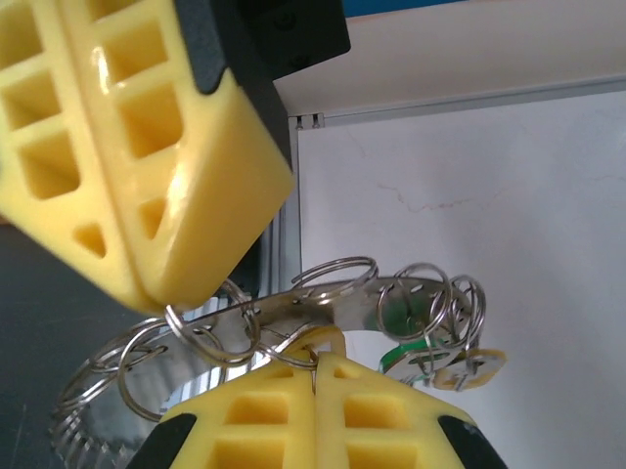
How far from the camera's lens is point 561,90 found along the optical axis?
66.8cm

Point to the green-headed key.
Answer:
[396, 317]

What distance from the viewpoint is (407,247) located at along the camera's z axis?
0.48 metres

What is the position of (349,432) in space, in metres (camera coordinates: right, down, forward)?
(0.006, 0.031, 0.060)

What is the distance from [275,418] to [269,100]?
0.06 m

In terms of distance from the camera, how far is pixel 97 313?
48.1 centimetres

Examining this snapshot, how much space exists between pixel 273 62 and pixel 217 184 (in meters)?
0.07

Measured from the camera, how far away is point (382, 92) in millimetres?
721

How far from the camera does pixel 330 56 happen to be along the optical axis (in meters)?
0.12

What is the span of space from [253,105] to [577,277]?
486 mm

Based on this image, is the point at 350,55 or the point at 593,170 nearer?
the point at 593,170

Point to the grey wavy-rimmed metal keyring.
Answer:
[294,304]

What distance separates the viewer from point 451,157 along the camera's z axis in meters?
0.57

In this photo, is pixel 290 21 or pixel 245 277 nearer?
pixel 290 21

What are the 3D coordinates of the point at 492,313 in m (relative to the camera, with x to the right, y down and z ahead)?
(0.199, 0.086, 0.419)

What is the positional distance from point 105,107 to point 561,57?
83.6 centimetres

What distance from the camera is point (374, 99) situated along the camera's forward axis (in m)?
0.73

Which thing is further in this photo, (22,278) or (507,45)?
(507,45)

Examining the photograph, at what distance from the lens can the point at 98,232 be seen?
0.206ft
